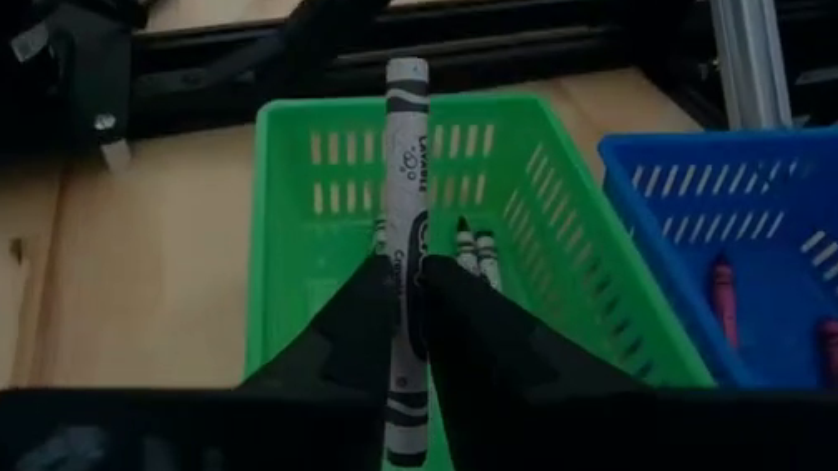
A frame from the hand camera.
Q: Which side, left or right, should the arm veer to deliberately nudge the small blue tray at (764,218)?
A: right
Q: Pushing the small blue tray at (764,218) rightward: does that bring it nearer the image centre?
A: no
